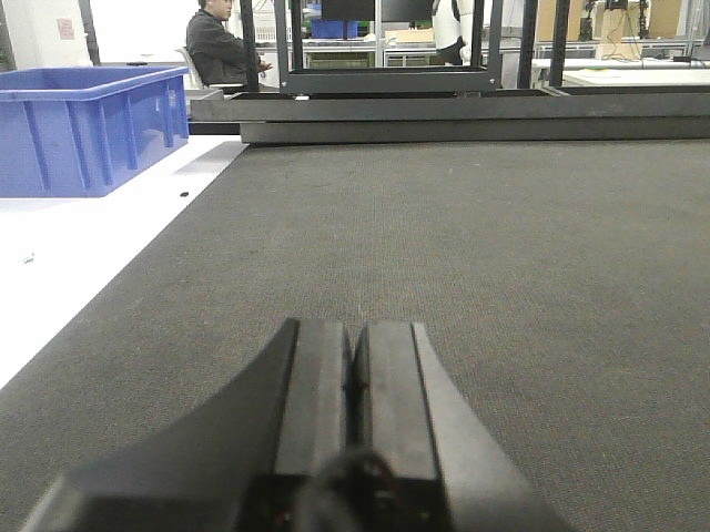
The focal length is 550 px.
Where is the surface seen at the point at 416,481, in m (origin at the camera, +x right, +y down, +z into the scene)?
(0.010, 0.031, 0.071)

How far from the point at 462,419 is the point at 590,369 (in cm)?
29.9

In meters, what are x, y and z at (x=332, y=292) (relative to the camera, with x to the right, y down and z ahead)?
(-0.008, 0.042, 0.456)

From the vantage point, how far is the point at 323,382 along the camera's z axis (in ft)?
0.297

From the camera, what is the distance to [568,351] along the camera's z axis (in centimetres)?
36.3

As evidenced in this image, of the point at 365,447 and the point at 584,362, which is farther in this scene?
the point at 584,362

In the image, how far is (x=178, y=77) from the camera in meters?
1.137

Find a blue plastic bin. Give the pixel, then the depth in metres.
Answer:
[90,129], 0.822 metres

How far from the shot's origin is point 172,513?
0.057m

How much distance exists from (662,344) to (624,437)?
110mm

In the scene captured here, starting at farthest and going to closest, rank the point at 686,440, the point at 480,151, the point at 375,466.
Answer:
the point at 480,151
the point at 686,440
the point at 375,466

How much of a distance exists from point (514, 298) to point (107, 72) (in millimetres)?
997

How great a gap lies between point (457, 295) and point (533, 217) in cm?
22.3

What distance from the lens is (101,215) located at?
0.788m

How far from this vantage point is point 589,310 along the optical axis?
413 millimetres

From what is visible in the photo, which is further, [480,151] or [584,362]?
[480,151]

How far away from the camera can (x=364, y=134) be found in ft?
3.256

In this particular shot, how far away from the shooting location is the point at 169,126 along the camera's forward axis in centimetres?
109.5
